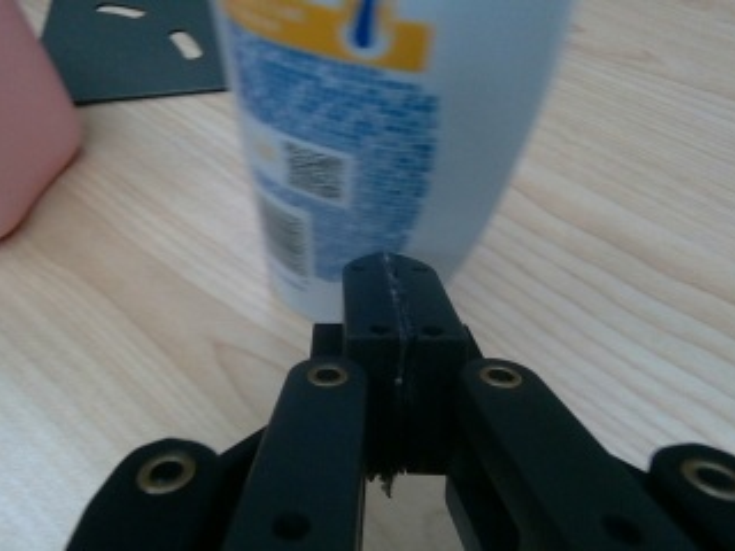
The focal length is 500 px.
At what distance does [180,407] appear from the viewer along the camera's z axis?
0.461 feet

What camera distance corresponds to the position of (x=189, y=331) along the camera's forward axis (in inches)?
6.02

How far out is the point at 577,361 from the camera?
0.511 ft

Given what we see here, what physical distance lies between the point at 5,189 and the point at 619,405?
204mm

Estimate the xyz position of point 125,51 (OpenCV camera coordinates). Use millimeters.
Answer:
(-110, -102, 219)

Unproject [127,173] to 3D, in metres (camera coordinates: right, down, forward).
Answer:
(-0.092, -0.039, 0.185)

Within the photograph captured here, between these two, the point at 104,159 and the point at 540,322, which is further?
the point at 104,159

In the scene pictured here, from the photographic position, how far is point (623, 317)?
0.540ft

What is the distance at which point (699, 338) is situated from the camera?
0.533 ft

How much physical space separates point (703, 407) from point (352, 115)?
0.134 meters

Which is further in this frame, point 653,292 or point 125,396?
point 653,292

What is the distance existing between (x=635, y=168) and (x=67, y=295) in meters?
0.211

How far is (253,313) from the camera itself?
0.157m

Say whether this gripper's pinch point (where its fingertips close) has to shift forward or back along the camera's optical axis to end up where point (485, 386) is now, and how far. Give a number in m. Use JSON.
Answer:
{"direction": "back", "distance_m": 0.041}

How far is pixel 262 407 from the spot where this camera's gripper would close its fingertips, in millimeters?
53

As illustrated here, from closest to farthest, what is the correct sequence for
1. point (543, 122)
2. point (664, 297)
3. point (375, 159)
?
point (375, 159)
point (664, 297)
point (543, 122)

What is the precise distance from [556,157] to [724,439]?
0.110 metres

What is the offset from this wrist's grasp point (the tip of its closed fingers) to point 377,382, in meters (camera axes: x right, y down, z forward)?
(0.000, 0.011, -0.033)

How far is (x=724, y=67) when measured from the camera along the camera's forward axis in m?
0.235

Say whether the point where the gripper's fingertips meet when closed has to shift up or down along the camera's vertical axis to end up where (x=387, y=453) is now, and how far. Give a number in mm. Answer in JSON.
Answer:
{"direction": "down", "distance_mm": 22}

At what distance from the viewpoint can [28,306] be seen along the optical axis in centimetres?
15.4

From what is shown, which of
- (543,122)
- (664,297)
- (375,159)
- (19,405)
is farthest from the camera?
(543,122)

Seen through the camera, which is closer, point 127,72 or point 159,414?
point 159,414

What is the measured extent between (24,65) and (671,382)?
222 mm

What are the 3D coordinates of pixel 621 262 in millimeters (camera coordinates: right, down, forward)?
(86, -4, 176)

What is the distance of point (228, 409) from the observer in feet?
0.463

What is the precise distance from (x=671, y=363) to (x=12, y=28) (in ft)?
0.737
